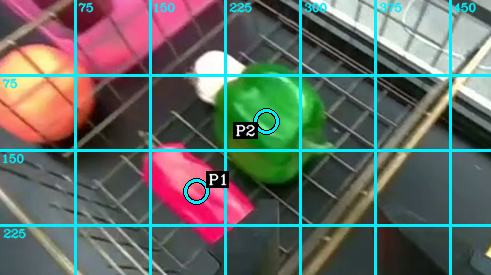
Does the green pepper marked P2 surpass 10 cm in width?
No
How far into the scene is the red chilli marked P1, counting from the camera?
It's about 28.4 cm away.
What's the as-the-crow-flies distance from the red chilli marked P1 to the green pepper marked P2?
They're about 7.3 cm apart.
